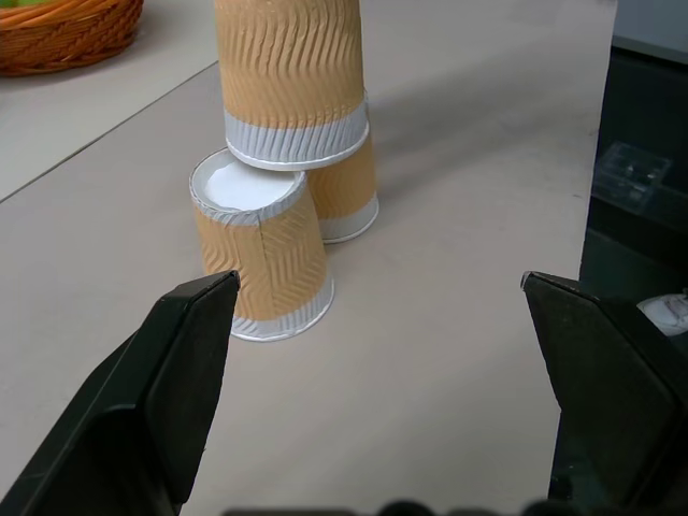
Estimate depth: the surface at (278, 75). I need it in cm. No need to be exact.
17

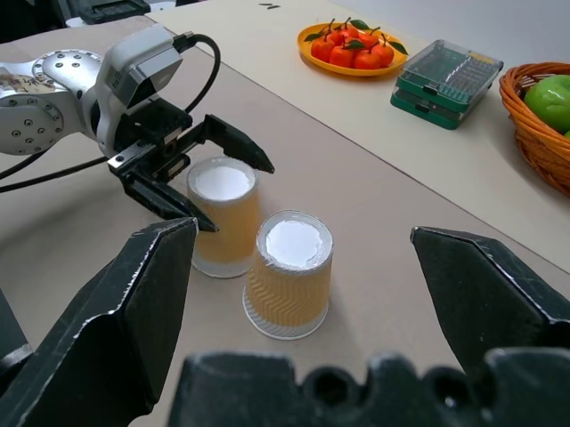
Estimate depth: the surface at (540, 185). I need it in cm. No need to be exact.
43

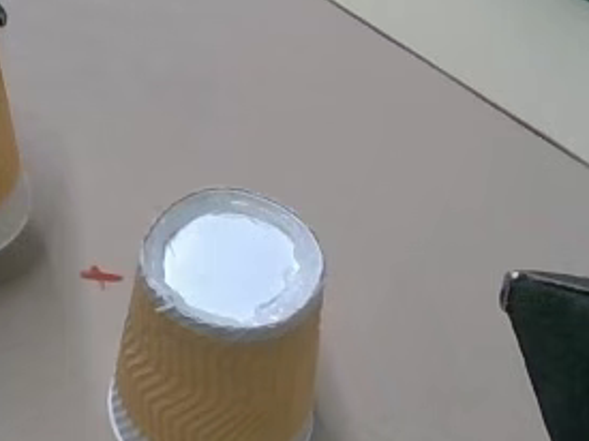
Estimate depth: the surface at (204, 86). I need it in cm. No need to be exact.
42

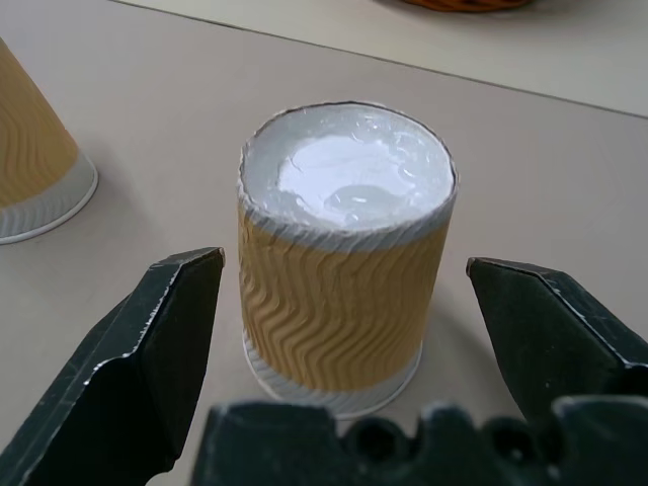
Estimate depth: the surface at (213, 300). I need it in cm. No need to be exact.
10

